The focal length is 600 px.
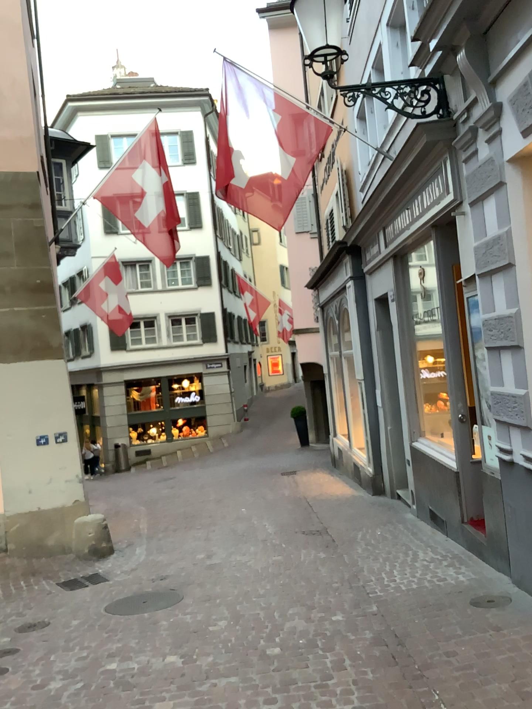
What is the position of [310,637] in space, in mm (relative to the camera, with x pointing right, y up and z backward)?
(302, -1925, -3949)

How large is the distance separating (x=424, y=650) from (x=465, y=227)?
2953mm

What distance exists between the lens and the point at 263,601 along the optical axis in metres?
4.73

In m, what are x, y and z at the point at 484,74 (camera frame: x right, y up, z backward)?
(1.48, 1.83, -4.00)

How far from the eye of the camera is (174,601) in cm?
494

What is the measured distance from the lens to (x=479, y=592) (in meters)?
4.40

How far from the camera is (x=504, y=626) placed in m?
3.79

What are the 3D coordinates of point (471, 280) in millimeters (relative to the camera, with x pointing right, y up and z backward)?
(1554, 505, -4488)

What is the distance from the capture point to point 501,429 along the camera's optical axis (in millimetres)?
4434

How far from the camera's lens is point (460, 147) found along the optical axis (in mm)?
4520

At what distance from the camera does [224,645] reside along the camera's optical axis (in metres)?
3.94

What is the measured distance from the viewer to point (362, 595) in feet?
15.2

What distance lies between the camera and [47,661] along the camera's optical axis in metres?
3.98

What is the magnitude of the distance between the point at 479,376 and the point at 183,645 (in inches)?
116
